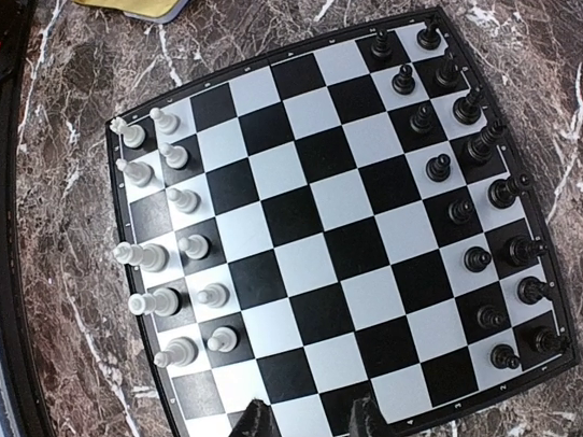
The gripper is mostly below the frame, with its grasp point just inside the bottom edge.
How far to the left or right of where the gripper is pointing is the small white pawn seen at (x=167, y=123)?
[A] 4 in left
[B] 4 in right
[A]

How far does the TCP still need to travel forward to reach the level of the small white pawn seen at (x=167, y=123)?
[A] 13 in
[B] 7 in
[B]

If I want the jaws centered on the small white pawn seen at (x=167, y=123) vertically in the wrist view, how far up or down do I go?
[A] 2 in down
[B] 2 in up
[B]

gripper axis vs the board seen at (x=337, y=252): inside 0.4 in?
[A] No
[B] Yes
[A]

Is the board still farther away than 3.4 in along the line the tool tip is pointing?
[A] No
[B] Yes
[B]

